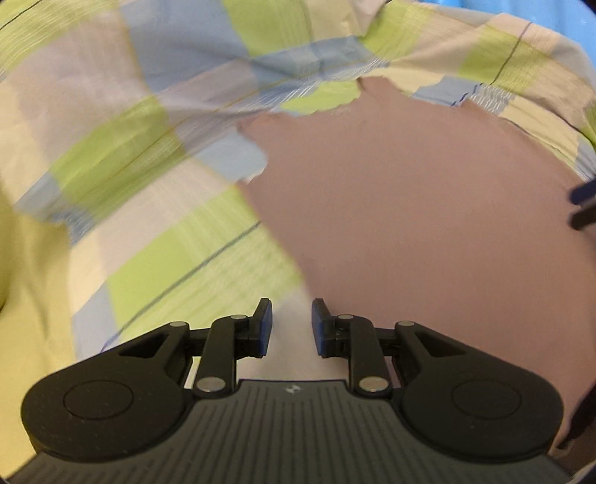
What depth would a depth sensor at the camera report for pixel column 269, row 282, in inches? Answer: 7.7
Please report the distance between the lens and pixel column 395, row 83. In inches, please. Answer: 16.8
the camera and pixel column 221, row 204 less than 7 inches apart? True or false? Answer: False.
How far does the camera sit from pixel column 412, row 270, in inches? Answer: 7.0
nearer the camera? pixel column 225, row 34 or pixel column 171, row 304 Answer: pixel column 171, row 304
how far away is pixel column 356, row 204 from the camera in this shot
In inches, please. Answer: 9.0
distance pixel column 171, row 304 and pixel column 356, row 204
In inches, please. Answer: 6.7
